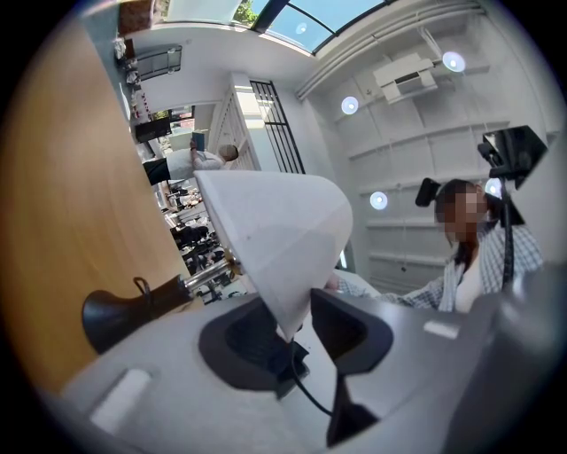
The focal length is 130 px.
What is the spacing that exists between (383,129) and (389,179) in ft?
4.697

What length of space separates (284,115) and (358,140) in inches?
90.72

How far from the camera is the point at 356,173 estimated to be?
12.733 feet

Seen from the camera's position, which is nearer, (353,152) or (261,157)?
(261,157)

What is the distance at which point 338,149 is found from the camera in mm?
3777

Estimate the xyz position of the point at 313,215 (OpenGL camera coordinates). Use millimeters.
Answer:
(23, 10, -120)

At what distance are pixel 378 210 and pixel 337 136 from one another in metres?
2.793

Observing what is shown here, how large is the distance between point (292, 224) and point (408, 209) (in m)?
4.481

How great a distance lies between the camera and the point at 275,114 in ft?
9.401

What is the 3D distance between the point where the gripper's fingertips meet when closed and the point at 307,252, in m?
0.033

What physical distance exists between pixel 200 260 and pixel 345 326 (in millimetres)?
2763

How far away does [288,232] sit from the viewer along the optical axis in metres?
0.102

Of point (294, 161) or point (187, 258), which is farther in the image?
point (294, 161)

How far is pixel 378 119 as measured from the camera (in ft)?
8.543

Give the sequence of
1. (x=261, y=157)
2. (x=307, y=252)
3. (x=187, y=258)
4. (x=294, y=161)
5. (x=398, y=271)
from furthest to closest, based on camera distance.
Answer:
(x=398, y=271), (x=294, y=161), (x=261, y=157), (x=187, y=258), (x=307, y=252)

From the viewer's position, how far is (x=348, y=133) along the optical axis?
3491mm

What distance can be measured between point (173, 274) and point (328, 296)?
529 millimetres

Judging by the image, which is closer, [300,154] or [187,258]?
[187,258]

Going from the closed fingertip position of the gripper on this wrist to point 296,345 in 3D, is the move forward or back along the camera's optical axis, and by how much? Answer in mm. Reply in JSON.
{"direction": "forward", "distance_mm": 1081}

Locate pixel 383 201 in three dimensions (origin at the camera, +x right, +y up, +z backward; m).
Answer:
(2.862, 0.745, -3.470)

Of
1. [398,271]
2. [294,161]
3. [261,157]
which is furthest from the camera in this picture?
[398,271]

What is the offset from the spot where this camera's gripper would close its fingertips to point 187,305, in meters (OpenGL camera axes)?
(-0.347, -0.213, -0.235)

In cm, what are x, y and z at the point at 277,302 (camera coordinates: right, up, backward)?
(-0.8, -5.6, -8.9)

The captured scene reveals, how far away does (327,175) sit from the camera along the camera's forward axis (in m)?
3.752

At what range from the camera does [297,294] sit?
0.329 ft

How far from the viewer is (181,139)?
334.1cm

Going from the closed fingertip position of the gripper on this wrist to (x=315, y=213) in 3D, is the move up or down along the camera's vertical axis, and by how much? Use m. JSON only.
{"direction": "up", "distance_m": 0.066}
